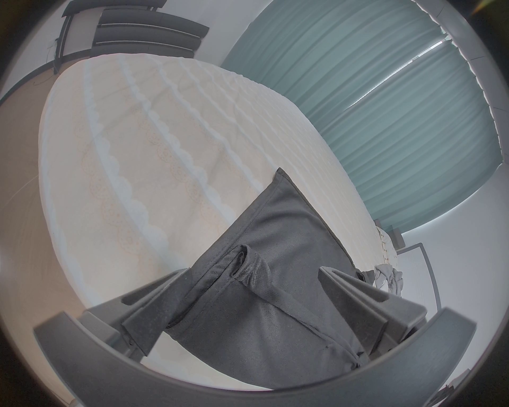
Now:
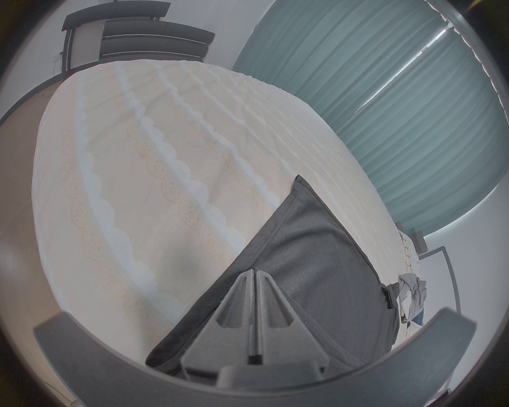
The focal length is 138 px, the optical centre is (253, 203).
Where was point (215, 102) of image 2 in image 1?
[210, 101]
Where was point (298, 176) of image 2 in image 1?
[279, 168]
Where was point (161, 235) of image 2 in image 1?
[171, 206]
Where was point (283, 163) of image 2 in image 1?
[267, 157]
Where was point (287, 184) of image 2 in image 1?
[269, 175]
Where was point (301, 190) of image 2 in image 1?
[281, 180]
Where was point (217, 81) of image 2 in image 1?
[211, 80]
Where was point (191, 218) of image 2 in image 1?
[194, 195]
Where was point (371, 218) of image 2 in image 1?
[347, 211]
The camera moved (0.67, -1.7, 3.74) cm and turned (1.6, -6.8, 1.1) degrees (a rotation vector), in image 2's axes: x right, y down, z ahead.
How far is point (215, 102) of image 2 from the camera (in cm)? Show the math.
Same point in image 1: (210, 101)
Lens distortion: too large to triangulate
Depth by eye ≈ 22.6 cm
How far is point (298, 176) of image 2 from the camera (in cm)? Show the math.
Same point in image 1: (279, 168)
Lens distortion: small
Without the rotation = (279, 168) rotated by (-1.6, 6.8, -1.1) degrees = (296, 170)
Disparity in y = 170 - 176 = -6 px, too small to triangulate
Depth by eye ≈ 22.7 cm
